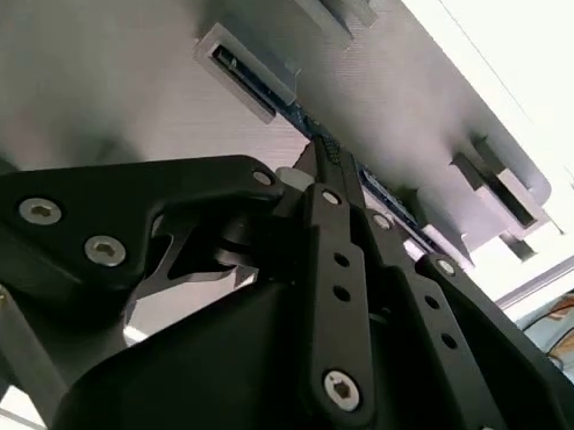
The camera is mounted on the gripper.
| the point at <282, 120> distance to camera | 18 centimetres. |
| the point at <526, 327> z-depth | 131 centimetres. |
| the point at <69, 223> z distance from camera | 8 centimetres. |
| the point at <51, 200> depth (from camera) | 8 centimetres. |
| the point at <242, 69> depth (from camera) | 15 centimetres. |
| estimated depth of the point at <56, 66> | 17 centimetres. |
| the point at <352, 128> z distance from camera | 19 centimetres. |
